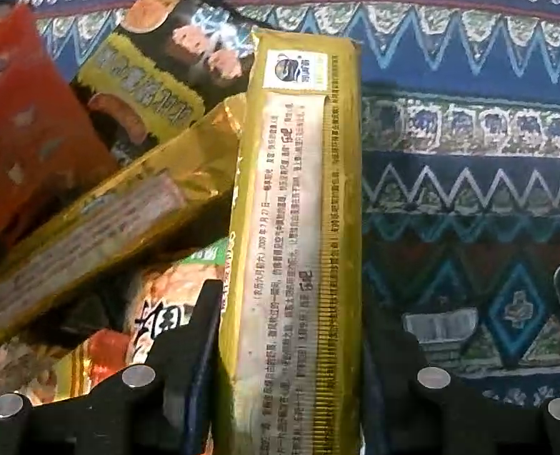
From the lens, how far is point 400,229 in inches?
7.59

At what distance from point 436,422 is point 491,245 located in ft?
0.45

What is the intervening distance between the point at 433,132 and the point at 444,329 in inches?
3.61

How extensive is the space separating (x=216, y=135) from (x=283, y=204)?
86mm

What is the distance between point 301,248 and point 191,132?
98 millimetres

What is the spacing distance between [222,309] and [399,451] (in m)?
0.05

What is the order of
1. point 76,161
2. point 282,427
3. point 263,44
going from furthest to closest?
point 76,161, point 263,44, point 282,427

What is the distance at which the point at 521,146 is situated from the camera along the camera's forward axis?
190 millimetres

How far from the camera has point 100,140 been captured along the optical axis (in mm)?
181

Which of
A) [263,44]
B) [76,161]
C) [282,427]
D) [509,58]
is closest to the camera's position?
[282,427]

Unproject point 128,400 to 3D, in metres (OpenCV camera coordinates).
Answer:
(-0.027, 0.032, 0.072)

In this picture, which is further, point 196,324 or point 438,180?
point 438,180

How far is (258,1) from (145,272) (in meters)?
0.15

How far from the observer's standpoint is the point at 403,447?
6.6cm

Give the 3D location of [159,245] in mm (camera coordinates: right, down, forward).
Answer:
(-49, 8, 175)

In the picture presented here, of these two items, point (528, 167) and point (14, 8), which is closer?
point (14, 8)

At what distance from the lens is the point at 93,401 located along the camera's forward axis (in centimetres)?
7.0

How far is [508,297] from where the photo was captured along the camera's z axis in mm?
178

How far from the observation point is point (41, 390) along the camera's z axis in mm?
138

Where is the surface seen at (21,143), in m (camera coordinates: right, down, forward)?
(-0.102, -0.031, 0.150)

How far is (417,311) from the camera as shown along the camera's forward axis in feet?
0.60

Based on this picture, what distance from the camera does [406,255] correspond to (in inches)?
7.49
